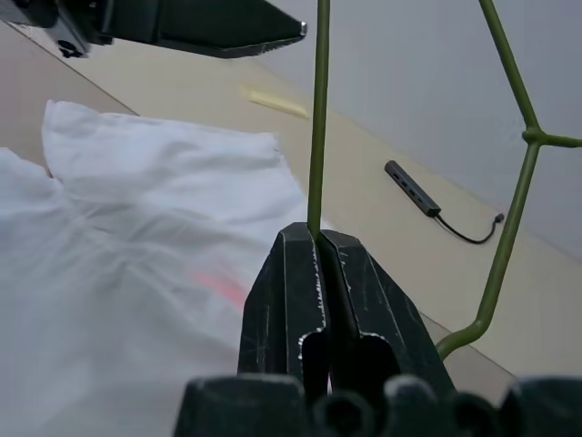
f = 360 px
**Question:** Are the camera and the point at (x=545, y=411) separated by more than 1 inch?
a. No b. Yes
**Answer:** b

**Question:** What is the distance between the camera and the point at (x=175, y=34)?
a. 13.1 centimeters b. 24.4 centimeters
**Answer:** a

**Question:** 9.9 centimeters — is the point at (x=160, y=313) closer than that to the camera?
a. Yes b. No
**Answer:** b

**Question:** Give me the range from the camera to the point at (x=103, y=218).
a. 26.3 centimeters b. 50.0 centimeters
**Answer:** a

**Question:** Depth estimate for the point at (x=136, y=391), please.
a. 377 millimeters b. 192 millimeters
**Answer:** b

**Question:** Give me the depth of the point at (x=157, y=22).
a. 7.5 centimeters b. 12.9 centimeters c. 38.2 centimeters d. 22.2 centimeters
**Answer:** b

